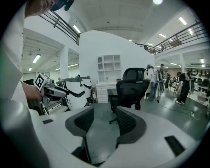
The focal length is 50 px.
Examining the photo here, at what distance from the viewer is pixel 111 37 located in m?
1.85

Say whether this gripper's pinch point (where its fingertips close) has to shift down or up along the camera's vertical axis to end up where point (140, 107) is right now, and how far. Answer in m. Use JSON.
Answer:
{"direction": "down", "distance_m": 0.392}

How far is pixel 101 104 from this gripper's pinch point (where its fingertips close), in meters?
1.81

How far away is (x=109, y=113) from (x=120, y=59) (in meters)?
2.06

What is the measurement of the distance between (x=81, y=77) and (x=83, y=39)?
219.4 centimetres

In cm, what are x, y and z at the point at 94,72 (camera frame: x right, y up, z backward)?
(-51.4, 45.6, -221.8)

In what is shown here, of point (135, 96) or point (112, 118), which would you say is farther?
point (112, 118)

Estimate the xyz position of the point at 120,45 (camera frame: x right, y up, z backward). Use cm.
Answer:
(71.2, 169.9, -187.4)

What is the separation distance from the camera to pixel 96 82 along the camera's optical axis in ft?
7.46

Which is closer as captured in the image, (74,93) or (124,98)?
(124,98)

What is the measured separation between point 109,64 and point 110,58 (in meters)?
0.23

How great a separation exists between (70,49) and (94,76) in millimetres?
1680

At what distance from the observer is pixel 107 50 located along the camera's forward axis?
1973mm

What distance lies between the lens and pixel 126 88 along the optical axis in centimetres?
58.6

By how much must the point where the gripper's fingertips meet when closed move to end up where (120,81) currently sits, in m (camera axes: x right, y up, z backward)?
(0.188, 0.065, -0.461)

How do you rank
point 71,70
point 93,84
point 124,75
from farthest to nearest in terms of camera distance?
point 71,70, point 93,84, point 124,75

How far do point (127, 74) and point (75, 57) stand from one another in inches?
155.28

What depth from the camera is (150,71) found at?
1.50m

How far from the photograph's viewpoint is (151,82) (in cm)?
156.2

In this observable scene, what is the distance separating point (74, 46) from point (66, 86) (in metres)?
2.05

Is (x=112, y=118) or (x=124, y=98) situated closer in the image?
(x=124, y=98)

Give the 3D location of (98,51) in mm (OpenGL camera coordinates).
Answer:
(-316, 1446, -2032)

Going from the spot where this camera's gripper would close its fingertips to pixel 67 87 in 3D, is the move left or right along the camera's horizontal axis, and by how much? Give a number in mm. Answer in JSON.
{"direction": "left", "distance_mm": 887}

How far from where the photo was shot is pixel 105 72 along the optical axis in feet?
6.86

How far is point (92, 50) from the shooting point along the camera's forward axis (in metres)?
2.06

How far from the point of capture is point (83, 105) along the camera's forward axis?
1.25m

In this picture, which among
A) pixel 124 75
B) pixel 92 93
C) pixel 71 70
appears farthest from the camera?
pixel 71 70
